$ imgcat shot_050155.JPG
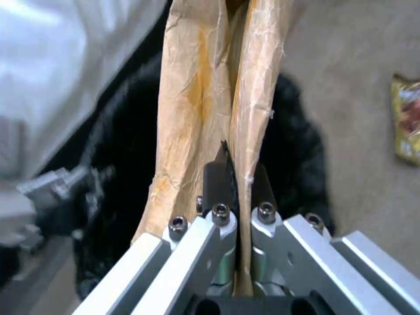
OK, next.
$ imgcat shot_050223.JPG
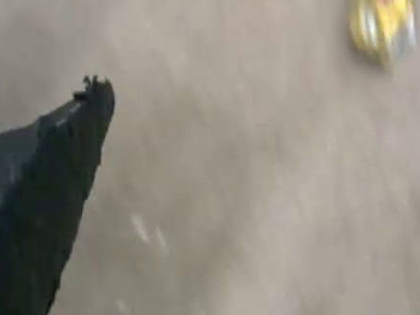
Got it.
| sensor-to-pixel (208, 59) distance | 48.0 centimetres. |
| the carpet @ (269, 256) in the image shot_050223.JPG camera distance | 40.6 centimetres. |
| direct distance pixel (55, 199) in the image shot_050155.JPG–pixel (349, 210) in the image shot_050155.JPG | 51.3 centimetres. |
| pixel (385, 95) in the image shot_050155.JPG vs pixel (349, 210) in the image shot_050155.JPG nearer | Pixel (349, 210) in the image shot_050155.JPG. |
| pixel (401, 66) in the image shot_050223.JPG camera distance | 45.0 centimetres. |
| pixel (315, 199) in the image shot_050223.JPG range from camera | 41.7 centimetres. |
